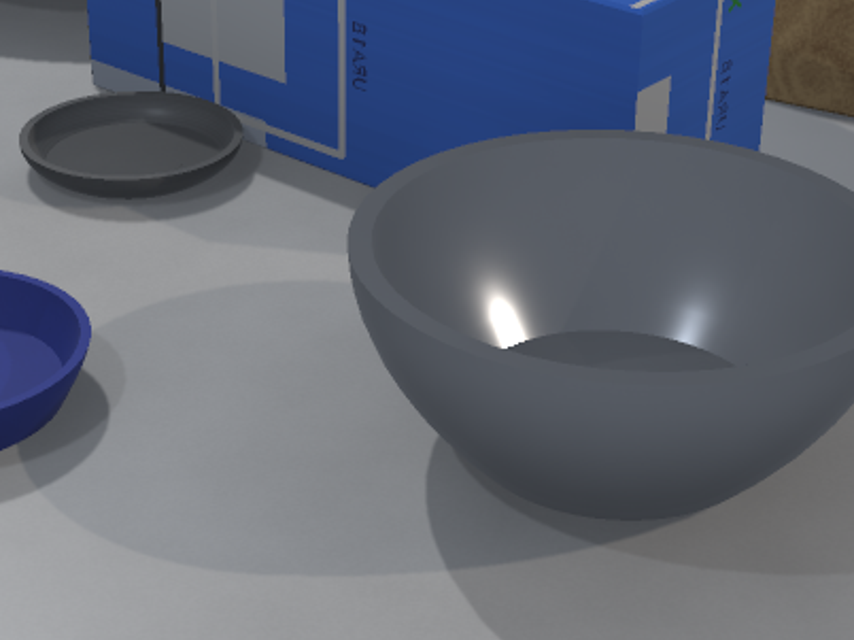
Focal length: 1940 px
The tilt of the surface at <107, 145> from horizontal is 0°.
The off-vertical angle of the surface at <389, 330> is 9°.
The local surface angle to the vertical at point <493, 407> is 15°.
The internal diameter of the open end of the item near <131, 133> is 0.05 m.
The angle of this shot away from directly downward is 61°.
